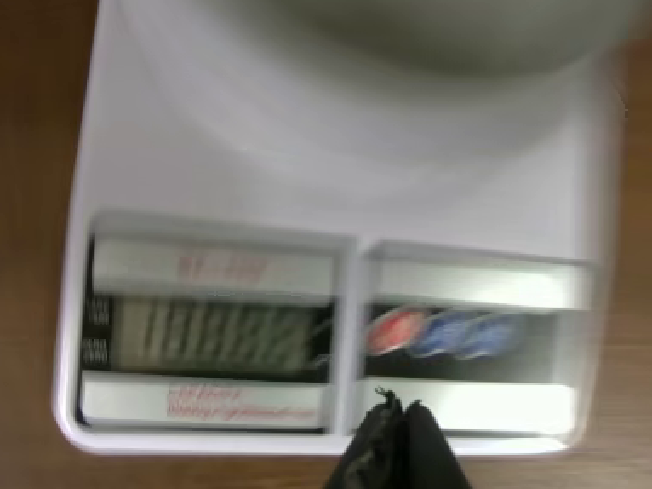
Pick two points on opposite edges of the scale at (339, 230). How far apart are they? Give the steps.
Physical size ≈ 17.7 cm
Edges: (73, 186), (610, 243)
Size in pixels = √((610 − 73)² + (243 − 186)²) = 540 px
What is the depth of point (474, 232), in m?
0.172
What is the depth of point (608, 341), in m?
0.203
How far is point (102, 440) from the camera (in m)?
0.149
